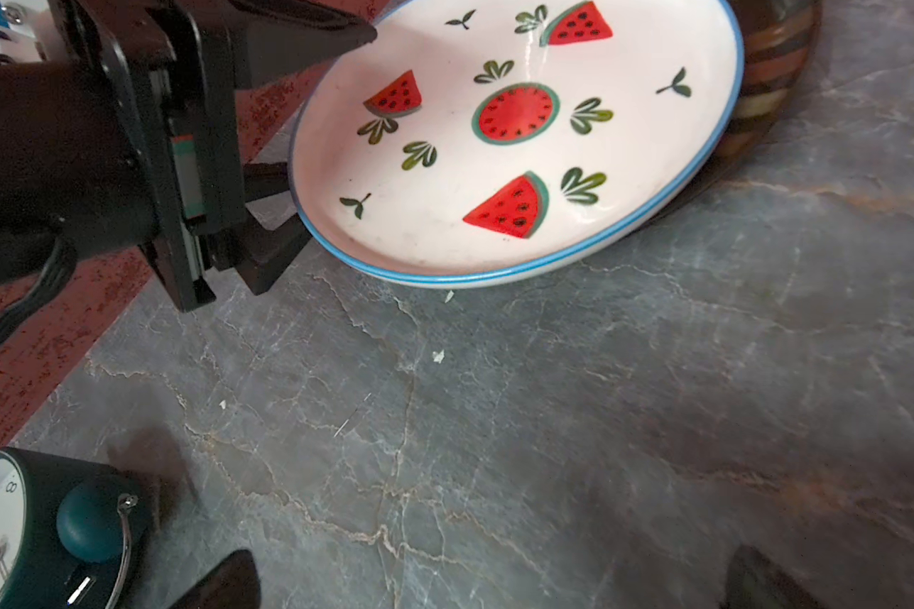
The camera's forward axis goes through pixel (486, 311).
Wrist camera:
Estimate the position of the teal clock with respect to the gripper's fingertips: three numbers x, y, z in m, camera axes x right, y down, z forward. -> [-0.193, 0.053, 0.104]
